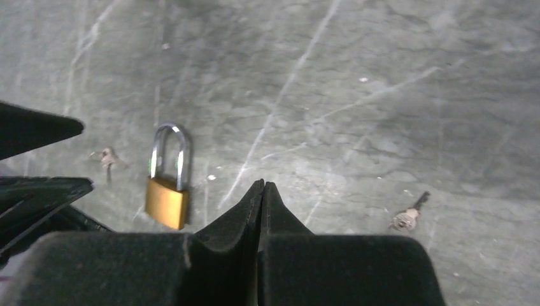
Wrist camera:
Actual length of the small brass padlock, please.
11.1 cm

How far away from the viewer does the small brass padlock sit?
29.5 cm

